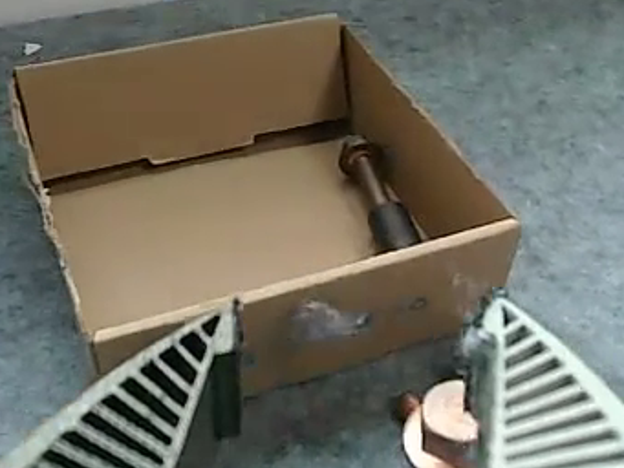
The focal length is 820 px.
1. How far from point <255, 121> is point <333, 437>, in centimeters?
I get 16.1 cm.
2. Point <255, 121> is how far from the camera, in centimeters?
About 38.3 cm.
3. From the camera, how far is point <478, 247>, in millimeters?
288 mm, roughly.
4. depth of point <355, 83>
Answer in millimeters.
Approximately 386 mm.
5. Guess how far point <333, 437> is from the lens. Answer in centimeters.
Close to 28.3 cm.
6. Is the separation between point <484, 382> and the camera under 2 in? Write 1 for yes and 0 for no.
0
